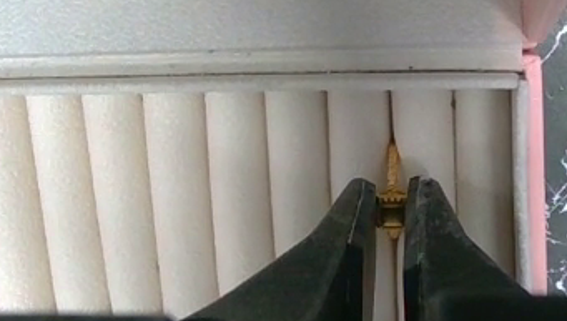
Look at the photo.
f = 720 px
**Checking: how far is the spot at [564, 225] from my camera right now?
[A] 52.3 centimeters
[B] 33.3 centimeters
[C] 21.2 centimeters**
C

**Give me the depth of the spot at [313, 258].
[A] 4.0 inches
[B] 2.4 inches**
A

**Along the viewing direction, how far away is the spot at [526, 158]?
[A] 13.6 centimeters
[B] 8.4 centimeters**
A

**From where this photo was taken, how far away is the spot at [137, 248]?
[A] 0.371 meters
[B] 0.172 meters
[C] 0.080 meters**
B

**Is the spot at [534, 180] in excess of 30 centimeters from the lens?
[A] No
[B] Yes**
A

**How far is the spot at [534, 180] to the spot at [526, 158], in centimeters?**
0.5 centimeters.

